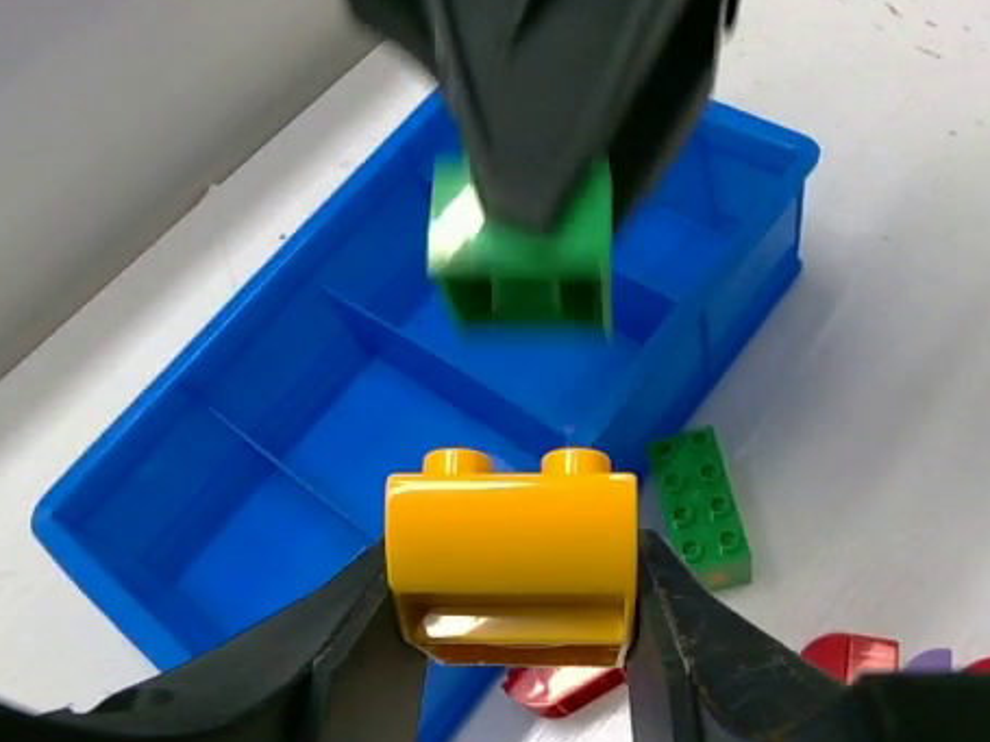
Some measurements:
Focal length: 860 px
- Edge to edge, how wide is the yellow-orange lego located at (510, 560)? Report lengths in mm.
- About 35mm.
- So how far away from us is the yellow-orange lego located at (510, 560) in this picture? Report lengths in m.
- About 0.107m.
